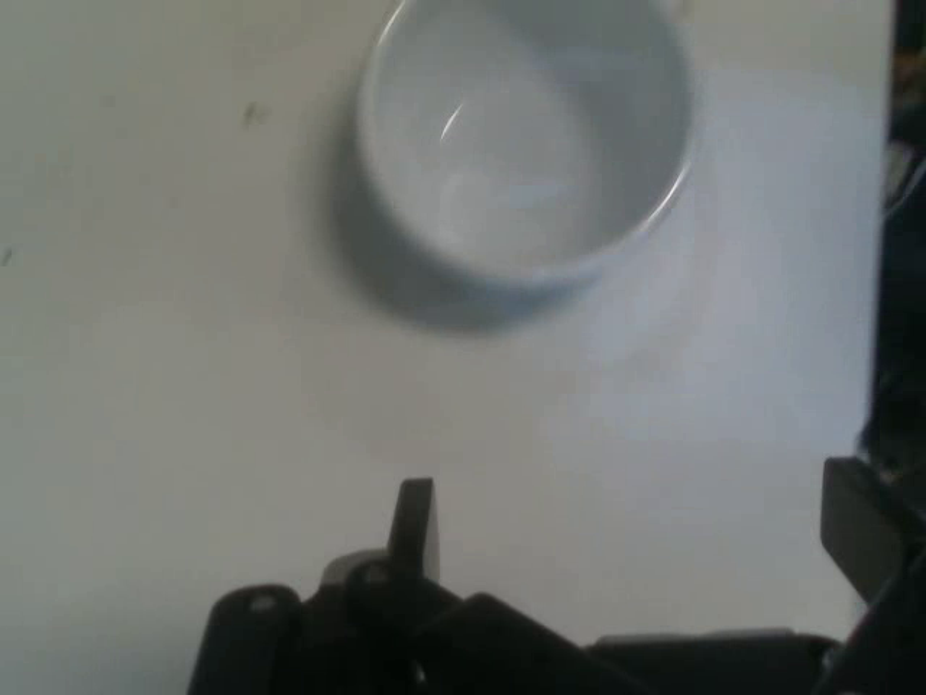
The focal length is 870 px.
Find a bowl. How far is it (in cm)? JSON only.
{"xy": [525, 126], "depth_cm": 43.3}
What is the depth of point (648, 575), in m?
0.420
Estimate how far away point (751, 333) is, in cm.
43.3
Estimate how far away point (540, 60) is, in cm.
42.8
